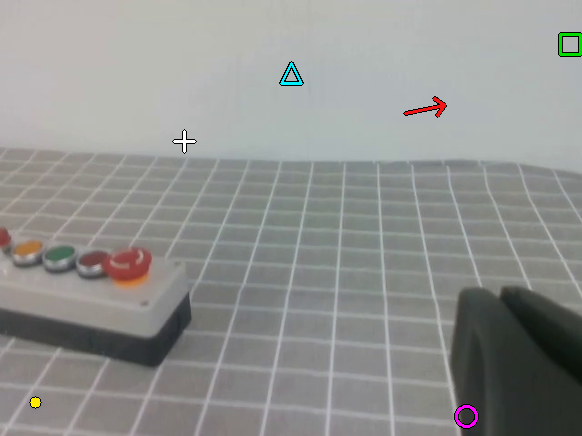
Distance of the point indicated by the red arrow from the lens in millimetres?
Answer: 758 mm.
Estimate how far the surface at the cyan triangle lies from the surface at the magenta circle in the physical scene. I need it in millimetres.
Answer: 742 mm.
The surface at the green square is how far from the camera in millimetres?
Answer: 695 mm.
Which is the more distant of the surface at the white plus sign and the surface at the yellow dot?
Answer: The surface at the white plus sign.
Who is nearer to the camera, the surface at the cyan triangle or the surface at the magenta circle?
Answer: The surface at the magenta circle.
